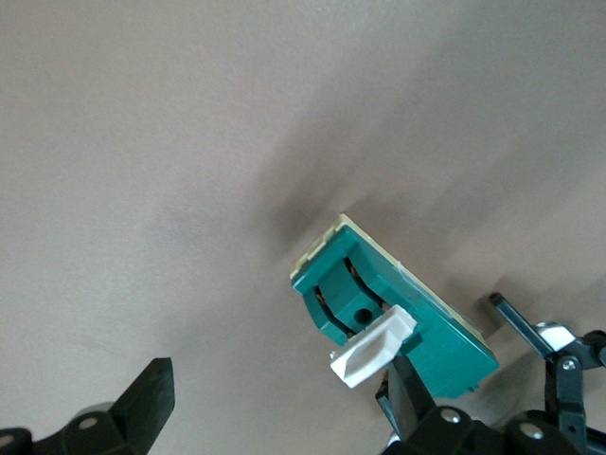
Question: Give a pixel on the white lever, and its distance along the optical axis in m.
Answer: (374, 346), 0.151 m

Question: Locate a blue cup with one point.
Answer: This image doesn't seem to have a blue cup in it.

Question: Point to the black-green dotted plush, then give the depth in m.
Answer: I can't tell, because I don't see any black-green dotted plush.

